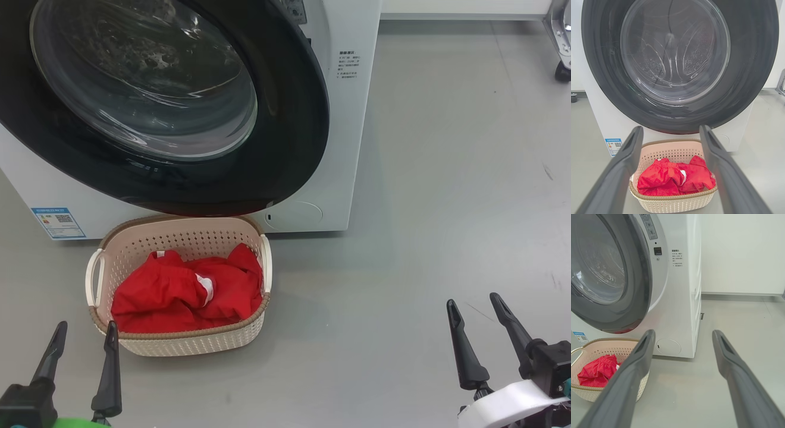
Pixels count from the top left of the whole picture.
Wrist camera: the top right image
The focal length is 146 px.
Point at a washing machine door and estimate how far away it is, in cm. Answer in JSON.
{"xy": [746, 59], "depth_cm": 33.9}
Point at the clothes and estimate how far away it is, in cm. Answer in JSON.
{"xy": [675, 181], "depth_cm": 46.3}
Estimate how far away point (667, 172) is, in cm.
47.2
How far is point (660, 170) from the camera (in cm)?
48.2
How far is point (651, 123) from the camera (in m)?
0.478
